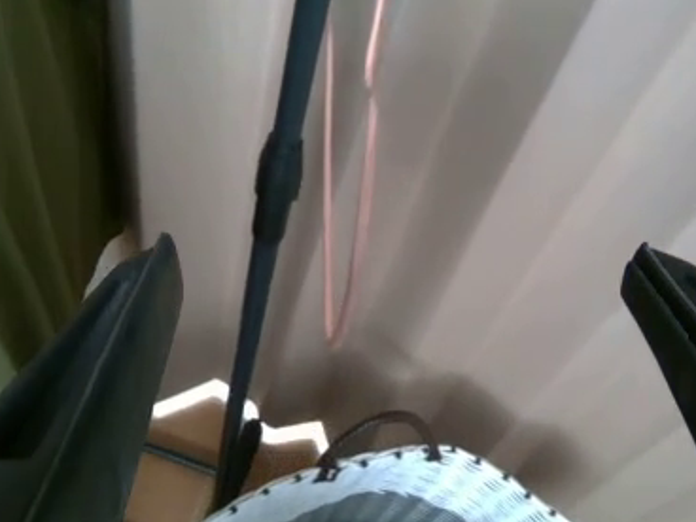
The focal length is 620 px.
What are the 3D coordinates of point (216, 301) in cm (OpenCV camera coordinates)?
(-19.2, 6.2, 92.1)

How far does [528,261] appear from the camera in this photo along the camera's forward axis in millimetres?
690

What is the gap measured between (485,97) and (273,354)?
0.58 m

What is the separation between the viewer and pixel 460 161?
2.049 feet

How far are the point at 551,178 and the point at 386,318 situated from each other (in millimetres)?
319

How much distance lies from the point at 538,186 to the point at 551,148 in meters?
0.04

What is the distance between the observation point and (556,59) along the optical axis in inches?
20.40

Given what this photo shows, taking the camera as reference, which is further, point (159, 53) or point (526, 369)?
point (526, 369)

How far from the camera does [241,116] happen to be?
2.192 feet

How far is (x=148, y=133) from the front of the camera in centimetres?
67.4

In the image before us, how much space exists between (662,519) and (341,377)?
1.966ft

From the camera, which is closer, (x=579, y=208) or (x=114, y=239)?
(x=579, y=208)

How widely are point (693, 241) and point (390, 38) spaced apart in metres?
0.36

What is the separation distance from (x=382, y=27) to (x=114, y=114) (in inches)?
12.69

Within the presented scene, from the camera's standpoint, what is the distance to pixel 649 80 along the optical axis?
510 millimetres

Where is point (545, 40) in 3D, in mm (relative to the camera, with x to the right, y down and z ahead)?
(162, -179, 511)

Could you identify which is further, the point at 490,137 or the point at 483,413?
the point at 483,413

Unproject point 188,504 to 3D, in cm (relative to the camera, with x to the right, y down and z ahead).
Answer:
(-27.4, 42.1, 105.6)

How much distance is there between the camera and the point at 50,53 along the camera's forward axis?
52.9 centimetres

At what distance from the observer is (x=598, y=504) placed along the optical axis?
40.52 inches

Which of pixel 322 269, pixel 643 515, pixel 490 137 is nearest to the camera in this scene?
pixel 490 137

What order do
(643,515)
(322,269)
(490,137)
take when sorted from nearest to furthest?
(490,137) < (322,269) < (643,515)

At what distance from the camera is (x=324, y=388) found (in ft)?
3.38
